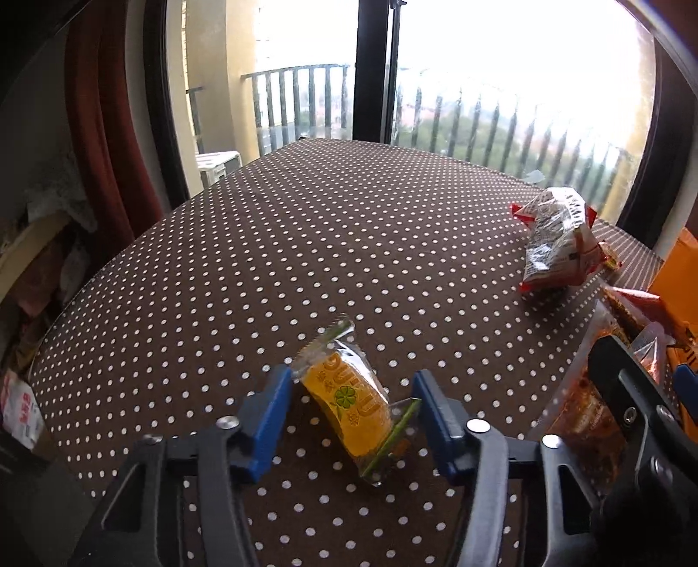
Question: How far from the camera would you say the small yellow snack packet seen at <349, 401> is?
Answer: Around 101 mm.

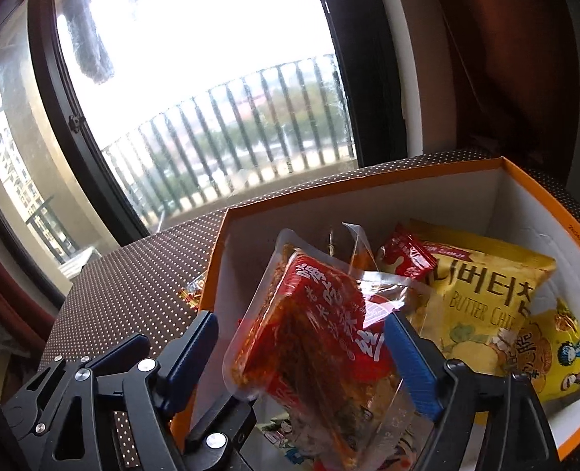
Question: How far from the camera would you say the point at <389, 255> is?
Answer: Around 192 mm.

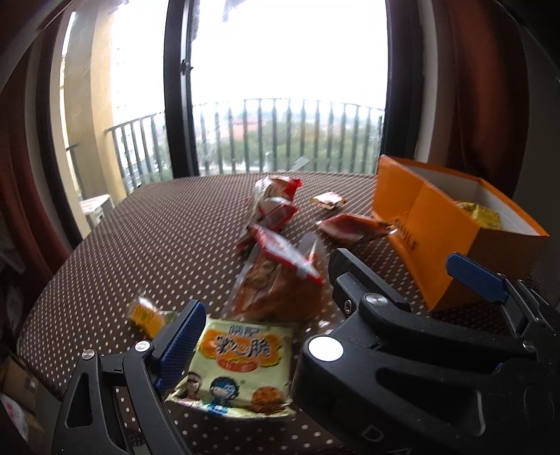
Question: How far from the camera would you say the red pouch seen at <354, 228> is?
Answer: Around 264 mm.

